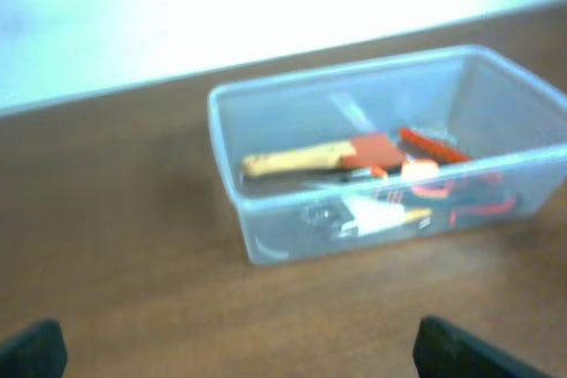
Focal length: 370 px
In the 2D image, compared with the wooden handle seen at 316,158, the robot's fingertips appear lower.
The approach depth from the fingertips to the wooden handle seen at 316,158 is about 33.2 cm.
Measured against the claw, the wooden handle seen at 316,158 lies right.
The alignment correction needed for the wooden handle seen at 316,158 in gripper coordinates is 8.3 cm to the right and 6.4 cm down.
